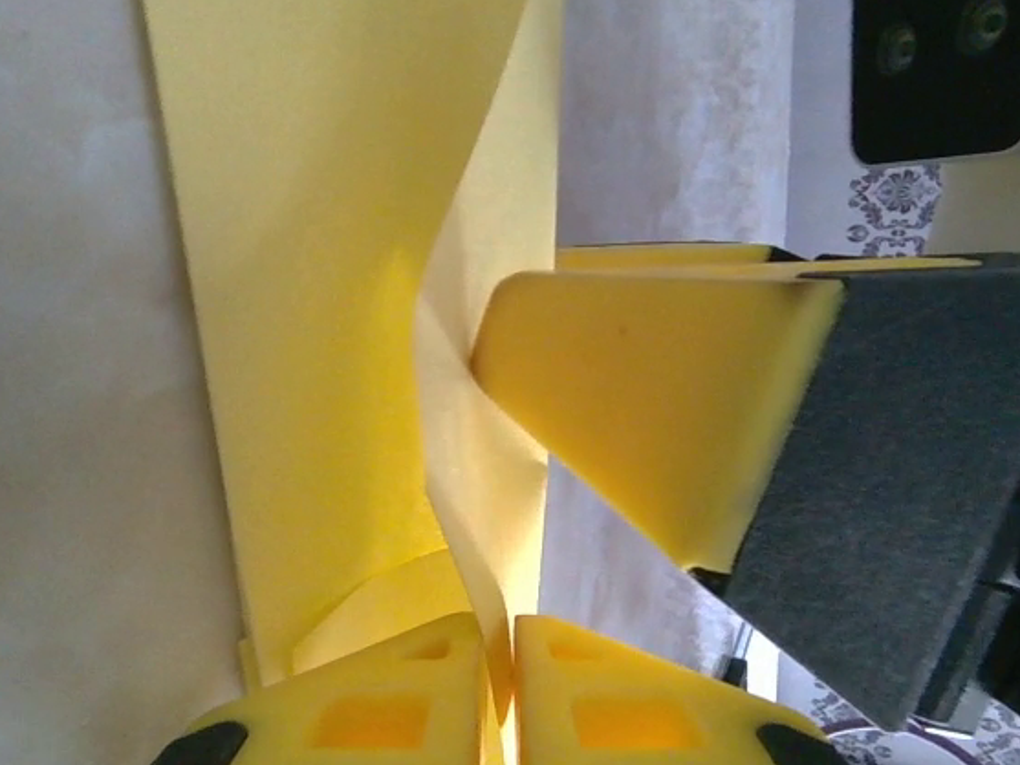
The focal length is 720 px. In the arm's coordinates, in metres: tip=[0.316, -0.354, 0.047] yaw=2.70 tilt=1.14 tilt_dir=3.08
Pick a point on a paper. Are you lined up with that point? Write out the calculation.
Paper: pixel (325, 216)
Where the gripper would land if lowered straight down: (327, 607)
Error right in the picture: about 0.000 m
Error up in the picture: about 0.058 m
Picture right, in the arm's axes = (cos(yaw), sin(yaw)) = (cos(2.70), sin(2.70)) = (-0.904, 0.427)
Picture up, in the arm's axes = (-sin(yaw), cos(yaw)) = (-0.427, -0.904)
Move = error right * picture right + error up * picture up = 0.000 * (-0.904, 0.427) + 0.058 * (-0.427, -0.904) = (-0.025, -0.052) m
Goal = tip + move = (0.316, -0.354) + (-0.025, -0.052) = (0.291, -0.406) m
Length of the move = sqrt((-0.025)^2 + (-0.052)^2) = 0.058 m
Lined up (within 0.02 m)? 0.058 >= 0.02, so no
